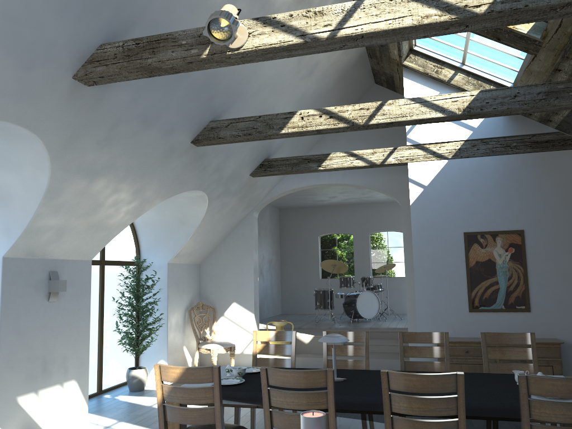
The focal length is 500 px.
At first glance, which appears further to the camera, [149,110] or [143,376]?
[143,376]

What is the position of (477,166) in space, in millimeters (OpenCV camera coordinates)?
(2568, -641, 6649)

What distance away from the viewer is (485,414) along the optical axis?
311 cm

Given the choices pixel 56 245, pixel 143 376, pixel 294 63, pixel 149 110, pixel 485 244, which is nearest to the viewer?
pixel 149 110

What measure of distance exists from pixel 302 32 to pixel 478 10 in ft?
3.58

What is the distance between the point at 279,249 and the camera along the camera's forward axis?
1391cm

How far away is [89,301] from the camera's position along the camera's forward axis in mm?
5953

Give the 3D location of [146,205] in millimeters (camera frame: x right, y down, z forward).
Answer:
(-1692, -111, 5992)

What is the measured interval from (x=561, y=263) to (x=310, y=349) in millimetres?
4465

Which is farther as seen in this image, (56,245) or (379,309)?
(379,309)

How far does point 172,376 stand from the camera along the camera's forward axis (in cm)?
324

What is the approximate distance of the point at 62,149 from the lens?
4.26 meters

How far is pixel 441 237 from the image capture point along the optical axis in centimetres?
667

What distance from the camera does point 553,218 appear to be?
249 inches

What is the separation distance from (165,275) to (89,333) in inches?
79.3

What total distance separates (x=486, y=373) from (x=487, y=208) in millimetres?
3078

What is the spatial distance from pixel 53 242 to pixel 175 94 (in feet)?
6.65

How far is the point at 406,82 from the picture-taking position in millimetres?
7031

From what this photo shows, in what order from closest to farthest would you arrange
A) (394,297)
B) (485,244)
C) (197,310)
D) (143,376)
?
(485,244) → (143,376) → (197,310) → (394,297)

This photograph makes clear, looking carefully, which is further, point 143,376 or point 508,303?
point 143,376

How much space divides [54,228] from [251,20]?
3047mm

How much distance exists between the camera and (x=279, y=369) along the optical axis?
3.06 metres

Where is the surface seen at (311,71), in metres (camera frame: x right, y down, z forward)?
(0.34, -1.87, 6.46)
